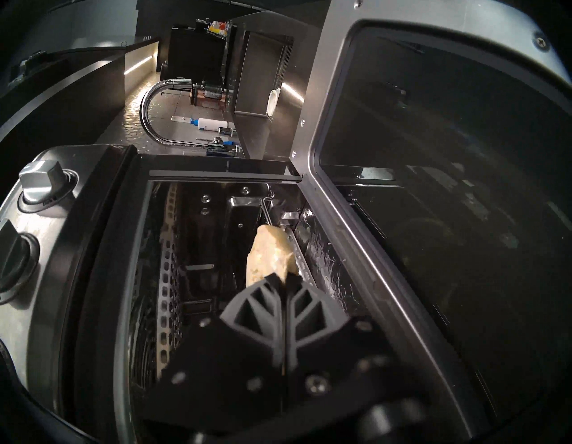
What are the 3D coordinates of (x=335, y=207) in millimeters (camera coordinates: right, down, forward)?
(45, -12, 190)

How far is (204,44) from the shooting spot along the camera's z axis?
115.4 cm

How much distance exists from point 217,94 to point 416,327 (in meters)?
1.390

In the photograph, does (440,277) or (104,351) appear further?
(440,277)

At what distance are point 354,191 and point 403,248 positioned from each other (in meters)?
0.085

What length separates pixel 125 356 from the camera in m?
0.090

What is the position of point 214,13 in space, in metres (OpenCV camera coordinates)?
(-0.650, -1.916, 1.659)

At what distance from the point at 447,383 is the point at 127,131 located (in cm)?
129.0

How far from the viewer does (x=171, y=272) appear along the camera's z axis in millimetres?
203

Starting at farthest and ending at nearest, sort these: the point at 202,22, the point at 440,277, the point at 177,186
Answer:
the point at 202,22
the point at 177,186
the point at 440,277

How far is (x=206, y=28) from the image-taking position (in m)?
1.137

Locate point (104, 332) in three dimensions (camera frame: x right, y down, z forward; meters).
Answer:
(-0.092, 0.057, 0.093)

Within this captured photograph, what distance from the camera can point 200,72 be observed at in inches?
48.80

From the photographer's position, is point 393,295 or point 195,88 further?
point 195,88

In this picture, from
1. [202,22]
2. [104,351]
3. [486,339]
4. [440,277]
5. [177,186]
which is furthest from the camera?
[202,22]

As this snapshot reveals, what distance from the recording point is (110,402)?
7.1cm

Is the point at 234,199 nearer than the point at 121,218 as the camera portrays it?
No

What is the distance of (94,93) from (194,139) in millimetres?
468

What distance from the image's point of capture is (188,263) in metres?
0.279

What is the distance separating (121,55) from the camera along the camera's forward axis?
0.907 metres

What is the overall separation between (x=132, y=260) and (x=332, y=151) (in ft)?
0.665

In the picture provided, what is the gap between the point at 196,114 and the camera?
1177 millimetres

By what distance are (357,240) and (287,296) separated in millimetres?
88
